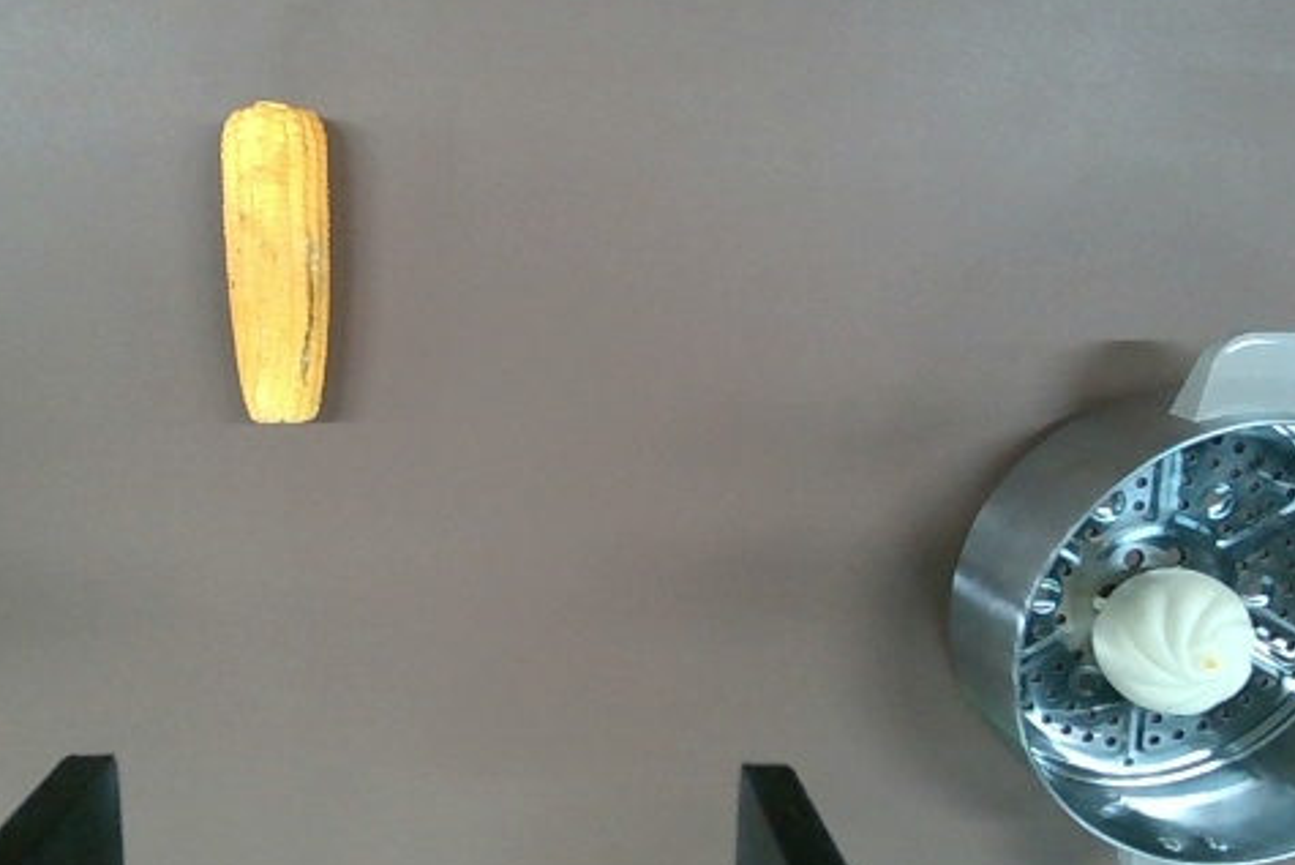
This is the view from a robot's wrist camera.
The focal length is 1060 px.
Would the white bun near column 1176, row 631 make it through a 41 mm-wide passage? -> Nope
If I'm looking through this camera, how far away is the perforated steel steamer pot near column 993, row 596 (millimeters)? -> Around 528 mm
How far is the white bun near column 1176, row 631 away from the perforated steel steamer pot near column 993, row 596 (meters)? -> Around 0.101 m
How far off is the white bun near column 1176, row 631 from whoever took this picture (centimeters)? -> Around 53.6 cm
